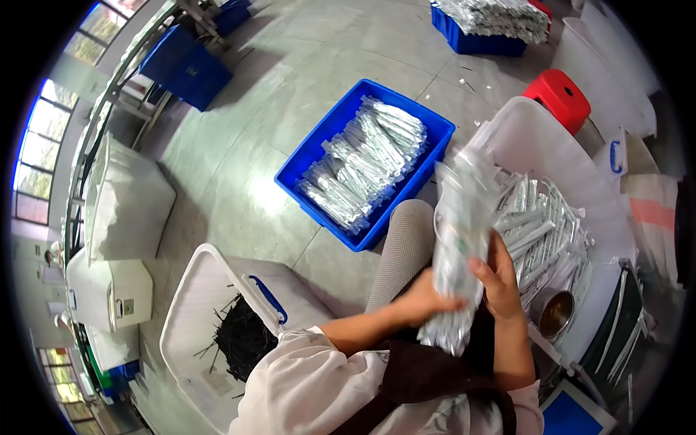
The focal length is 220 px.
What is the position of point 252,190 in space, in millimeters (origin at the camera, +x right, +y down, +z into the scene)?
(-513, -212, 1042)

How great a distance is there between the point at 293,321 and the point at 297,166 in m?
0.542

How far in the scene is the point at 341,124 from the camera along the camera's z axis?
31.89 inches

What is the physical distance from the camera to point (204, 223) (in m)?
1.102

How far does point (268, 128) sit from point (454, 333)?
1.217 m

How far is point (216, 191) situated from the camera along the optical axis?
3.587ft

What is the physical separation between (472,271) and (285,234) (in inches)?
33.72

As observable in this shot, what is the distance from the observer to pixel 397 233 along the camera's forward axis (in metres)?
0.464

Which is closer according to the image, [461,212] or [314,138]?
[461,212]

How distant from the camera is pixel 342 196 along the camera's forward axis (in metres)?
0.782

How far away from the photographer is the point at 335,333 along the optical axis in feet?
1.030

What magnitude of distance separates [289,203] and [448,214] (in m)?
0.837

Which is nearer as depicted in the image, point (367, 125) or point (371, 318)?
point (371, 318)

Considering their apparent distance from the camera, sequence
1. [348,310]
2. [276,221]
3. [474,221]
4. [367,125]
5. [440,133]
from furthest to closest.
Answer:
[276,221]
[348,310]
[367,125]
[440,133]
[474,221]

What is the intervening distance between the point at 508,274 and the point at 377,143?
674mm

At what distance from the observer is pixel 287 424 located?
0.111m

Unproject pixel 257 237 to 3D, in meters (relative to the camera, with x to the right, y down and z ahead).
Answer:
(-0.458, 0.025, 1.005)

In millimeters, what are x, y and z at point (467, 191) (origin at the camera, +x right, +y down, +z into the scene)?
(127, -45, 221)

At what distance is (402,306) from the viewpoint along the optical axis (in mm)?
292

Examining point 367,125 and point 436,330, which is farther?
point 367,125

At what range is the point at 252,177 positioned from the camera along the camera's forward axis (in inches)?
40.96

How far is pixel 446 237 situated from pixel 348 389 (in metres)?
0.200

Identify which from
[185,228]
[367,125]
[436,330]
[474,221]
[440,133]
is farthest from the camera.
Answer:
[185,228]
